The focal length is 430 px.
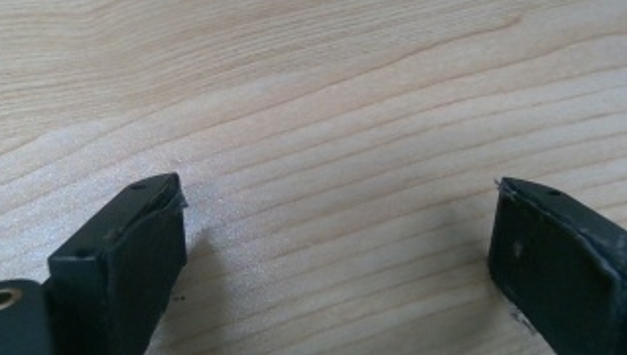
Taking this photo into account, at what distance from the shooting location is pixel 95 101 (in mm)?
130

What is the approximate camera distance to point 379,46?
0.472 ft

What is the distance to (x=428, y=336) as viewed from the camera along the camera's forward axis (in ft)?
0.342

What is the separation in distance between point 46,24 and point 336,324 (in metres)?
0.137

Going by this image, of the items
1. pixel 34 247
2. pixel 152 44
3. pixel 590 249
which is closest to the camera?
pixel 590 249

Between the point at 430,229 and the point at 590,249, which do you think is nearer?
the point at 590,249

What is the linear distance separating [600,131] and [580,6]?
53 mm

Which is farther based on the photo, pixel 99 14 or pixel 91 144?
pixel 99 14

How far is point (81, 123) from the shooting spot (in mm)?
126

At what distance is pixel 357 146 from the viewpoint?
0.126 m

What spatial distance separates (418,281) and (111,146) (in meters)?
0.094

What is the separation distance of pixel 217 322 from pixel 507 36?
0.427 ft

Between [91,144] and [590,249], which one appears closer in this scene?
[590,249]

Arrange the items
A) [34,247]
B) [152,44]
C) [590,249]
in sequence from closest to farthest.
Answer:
[590,249]
[34,247]
[152,44]

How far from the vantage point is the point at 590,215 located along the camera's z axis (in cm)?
7.6

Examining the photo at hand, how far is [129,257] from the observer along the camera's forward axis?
0.069m

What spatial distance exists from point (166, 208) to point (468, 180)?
0.083 m

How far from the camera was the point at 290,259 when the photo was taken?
0.364 ft

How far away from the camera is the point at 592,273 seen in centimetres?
6.7

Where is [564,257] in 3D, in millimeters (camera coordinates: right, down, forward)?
(42, 13, 73)

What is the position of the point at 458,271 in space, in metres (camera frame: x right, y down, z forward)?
(0.037, 0.024, 0.112)

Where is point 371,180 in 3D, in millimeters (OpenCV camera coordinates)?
(16, 1, 122)

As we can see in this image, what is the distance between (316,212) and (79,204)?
0.213 feet
